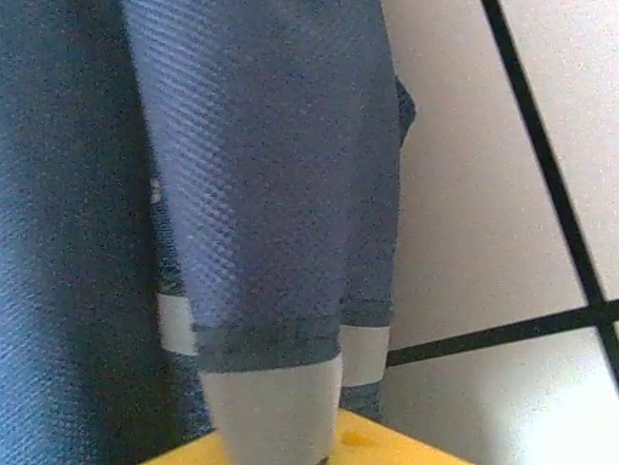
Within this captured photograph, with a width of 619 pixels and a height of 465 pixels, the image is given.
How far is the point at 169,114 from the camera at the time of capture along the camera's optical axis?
0.063 metres

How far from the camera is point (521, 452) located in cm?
12.4

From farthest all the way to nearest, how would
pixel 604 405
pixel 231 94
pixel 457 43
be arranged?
pixel 457 43, pixel 604 405, pixel 231 94

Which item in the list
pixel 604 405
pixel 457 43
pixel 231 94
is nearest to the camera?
pixel 231 94

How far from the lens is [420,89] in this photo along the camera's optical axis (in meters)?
0.142

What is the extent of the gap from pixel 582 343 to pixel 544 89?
52mm

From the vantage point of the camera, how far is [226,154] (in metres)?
0.062

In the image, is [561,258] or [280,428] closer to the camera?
[280,428]

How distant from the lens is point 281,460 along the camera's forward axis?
0.213ft

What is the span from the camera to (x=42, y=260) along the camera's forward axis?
8.2 centimetres

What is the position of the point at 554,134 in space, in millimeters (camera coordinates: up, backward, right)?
(20, -116, 50)

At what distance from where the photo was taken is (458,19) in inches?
5.22

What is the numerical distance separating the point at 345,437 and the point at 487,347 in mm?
61

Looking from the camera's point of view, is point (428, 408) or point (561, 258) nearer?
point (561, 258)

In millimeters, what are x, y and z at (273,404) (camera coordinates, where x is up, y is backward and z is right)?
(-20, -64, -4)

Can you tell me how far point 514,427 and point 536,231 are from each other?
4.4cm

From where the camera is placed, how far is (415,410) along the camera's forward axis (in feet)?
0.480

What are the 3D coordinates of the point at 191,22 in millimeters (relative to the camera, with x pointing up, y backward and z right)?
(23, -62, -13)

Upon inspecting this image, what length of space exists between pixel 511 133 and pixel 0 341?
0.106 m

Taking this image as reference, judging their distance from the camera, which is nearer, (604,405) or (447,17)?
(604,405)

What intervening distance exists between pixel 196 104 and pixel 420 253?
93mm

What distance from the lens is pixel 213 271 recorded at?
0.063 meters

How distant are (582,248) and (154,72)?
0.293ft
